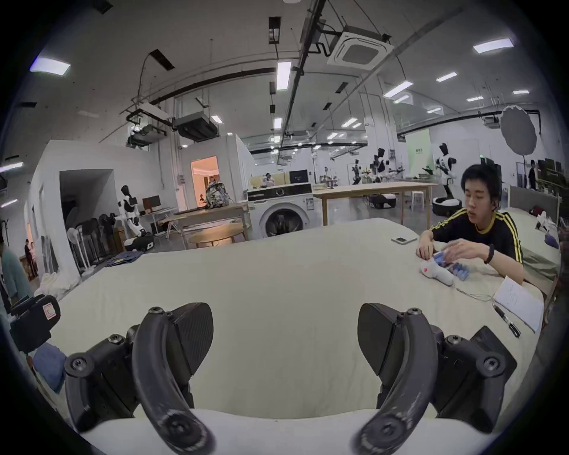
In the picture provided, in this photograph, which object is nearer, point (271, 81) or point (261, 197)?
point (261, 197)

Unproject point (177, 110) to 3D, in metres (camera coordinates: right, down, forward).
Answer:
(-3.871, -4.250, 4.278)

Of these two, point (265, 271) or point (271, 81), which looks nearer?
point (265, 271)

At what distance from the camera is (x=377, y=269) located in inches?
19.77

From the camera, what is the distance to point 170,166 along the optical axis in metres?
4.876

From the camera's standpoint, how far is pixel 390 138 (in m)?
5.054

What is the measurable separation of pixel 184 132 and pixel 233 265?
5.795 m

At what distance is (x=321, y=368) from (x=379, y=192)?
172.8cm

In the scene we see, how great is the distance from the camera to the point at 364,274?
0.493 meters

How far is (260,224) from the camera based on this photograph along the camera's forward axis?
1.520 metres

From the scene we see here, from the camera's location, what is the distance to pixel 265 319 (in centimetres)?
37.7

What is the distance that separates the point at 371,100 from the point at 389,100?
924 millimetres

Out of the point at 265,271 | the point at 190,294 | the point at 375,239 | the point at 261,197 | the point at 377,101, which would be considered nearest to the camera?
the point at 190,294

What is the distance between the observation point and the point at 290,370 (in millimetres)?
235

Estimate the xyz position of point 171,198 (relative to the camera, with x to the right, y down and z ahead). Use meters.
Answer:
(-4.042, -1.034, 5.114)

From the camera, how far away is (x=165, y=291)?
1.672 feet

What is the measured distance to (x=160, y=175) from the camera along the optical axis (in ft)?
15.979

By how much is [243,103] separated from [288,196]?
6015 mm

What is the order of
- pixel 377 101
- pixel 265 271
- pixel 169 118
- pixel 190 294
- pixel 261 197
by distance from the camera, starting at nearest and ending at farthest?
pixel 190 294
pixel 265 271
pixel 261 197
pixel 169 118
pixel 377 101

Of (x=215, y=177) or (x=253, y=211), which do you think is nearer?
(x=253, y=211)

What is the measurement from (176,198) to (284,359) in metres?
6.345

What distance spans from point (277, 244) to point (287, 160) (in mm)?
6810

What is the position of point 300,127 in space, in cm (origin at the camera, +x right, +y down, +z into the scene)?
(70.7, -442.5, 660.8)
